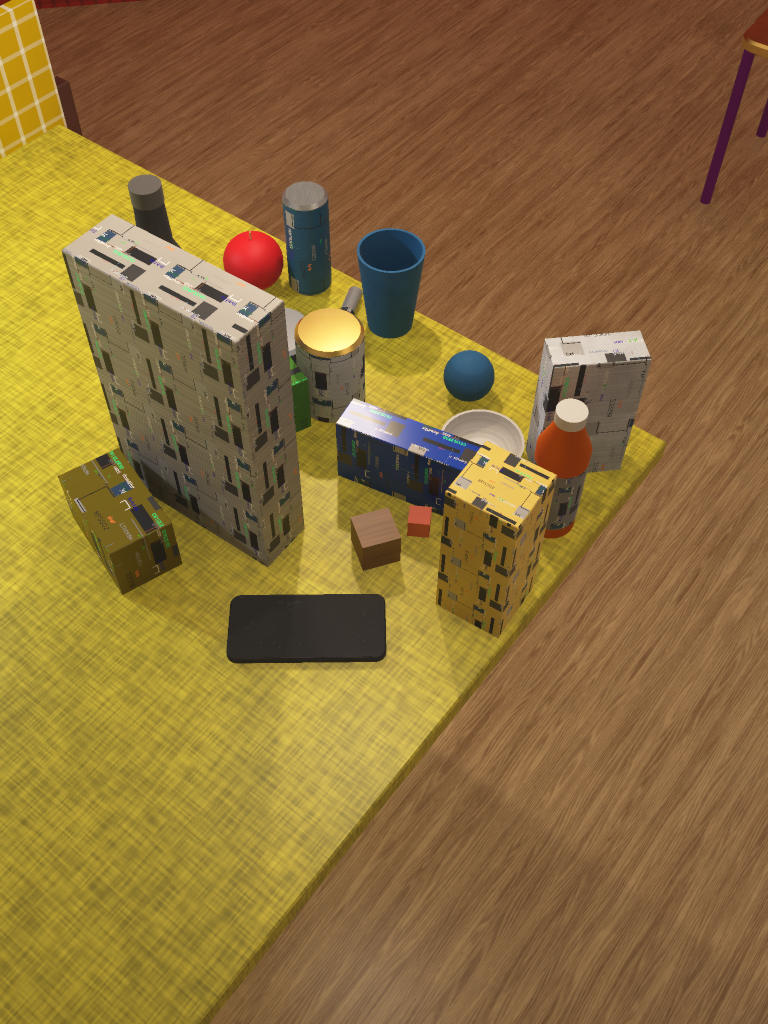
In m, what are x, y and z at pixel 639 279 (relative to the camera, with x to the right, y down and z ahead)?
(0.645, -0.587, 2.668)

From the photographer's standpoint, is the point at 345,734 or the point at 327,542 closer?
the point at 345,734

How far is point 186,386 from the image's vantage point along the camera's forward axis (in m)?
0.91

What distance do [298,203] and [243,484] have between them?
40.0 centimetres

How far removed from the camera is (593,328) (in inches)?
100.75

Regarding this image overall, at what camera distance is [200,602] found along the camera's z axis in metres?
1.04

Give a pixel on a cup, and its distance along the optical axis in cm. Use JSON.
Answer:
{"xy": [390, 287], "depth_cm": 118.6}

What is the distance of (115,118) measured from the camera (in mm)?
3079

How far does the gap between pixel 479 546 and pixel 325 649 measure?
0.19m

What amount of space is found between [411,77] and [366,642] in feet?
8.70

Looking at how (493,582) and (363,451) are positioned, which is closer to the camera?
(493,582)

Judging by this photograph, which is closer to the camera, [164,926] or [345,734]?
[164,926]

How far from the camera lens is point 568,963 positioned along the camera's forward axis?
5.511 feet

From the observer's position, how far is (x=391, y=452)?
106.0 cm

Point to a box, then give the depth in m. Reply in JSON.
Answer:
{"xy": [193, 383], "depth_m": 0.897}

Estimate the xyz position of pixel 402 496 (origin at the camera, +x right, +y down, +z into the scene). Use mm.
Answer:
(19, -16, 1107)

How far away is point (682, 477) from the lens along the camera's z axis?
228.1cm

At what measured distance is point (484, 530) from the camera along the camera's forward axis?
899 millimetres

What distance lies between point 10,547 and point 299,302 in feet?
1.51
